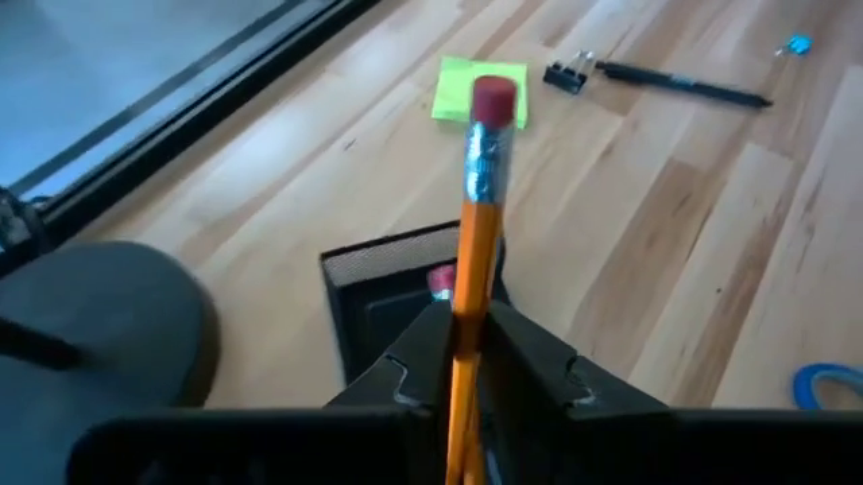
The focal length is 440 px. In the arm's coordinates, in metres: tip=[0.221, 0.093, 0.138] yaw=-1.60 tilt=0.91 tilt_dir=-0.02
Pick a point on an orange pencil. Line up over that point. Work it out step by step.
Orange pencil: at (475, 229)
Where the gripper would land: (474, 322)
Offset right in the image ≈ -0.001 m
Offset up in the image ≈ 0.005 m
Image right, in the arm's axes = (cos(yaw), sin(yaw)) = (cos(-1.60), sin(-1.60)) = (-0.029, -1.000)
Image up, in the arm's axes = (-sin(yaw), cos(yaw)) = (1.000, -0.029)
Move = offset right × image right + offset up × image up = -0.001 × (-0.029, -1.000) + 0.005 × (1.000, -0.029) = (0.005, 0.001) m
New position = tip + move = (0.221, 0.093) + (0.005, 0.001) = (0.226, 0.094) m
Distance to move = √(0.005² + 0.001²) = 0.005 m
Already lined up (within 0.02 m)? 0.005 < 0.02, so yes
